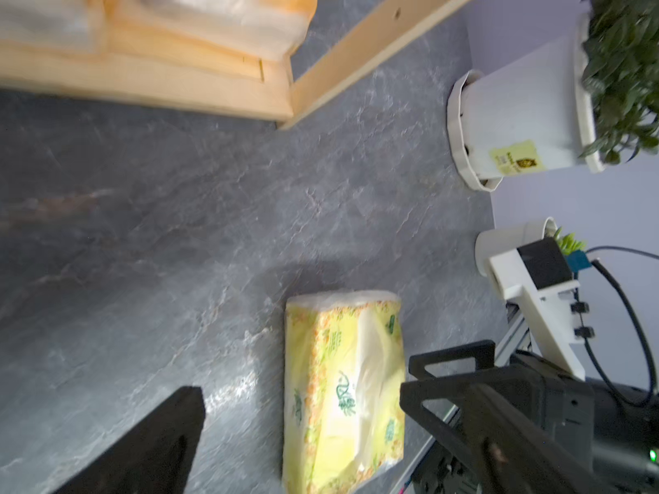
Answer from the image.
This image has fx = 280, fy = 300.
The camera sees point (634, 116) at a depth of 28.3 centimetres.
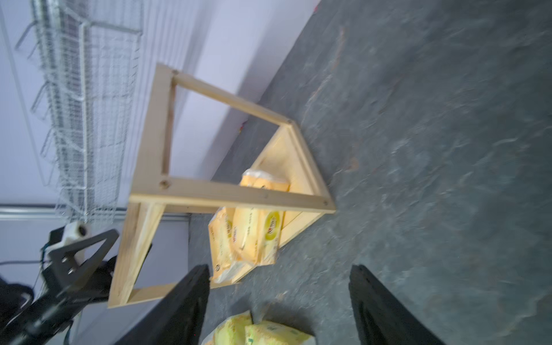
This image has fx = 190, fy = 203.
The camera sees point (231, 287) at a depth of 45.5 centimetres.
